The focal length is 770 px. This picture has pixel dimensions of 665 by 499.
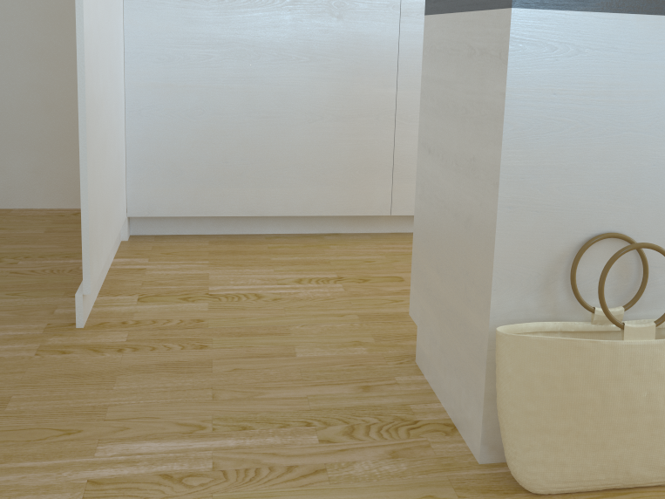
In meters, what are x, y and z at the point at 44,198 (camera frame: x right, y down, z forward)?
(-1.36, -0.24, 3.68)

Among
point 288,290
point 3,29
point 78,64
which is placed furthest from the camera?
point 3,29

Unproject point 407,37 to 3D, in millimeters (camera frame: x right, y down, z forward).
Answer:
(311, -880, 3132)

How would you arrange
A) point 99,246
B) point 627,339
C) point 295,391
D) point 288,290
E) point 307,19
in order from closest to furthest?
point 627,339
point 295,391
point 99,246
point 288,290
point 307,19

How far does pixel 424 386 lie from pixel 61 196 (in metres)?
2.38

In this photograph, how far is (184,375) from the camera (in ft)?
6.50

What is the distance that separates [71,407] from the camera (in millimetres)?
1806

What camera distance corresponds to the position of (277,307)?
2.47 m

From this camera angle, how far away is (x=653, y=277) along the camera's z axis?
156 centimetres

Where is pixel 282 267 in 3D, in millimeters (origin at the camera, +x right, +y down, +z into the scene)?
(-184, 64, 2891)

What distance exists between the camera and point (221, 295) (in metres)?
2.57

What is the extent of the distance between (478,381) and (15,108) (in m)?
2.78

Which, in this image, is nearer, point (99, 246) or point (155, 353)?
point (155, 353)

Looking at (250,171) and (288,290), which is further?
(250,171)

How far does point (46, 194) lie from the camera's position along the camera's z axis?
3681 millimetres

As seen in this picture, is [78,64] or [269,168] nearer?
[78,64]

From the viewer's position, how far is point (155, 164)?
10.2 feet

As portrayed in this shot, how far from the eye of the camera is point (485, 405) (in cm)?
158

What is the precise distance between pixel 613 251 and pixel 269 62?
1906mm

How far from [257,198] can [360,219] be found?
48cm

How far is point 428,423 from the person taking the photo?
1770 mm

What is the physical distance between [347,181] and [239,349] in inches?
50.5

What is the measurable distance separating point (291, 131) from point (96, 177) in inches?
40.8
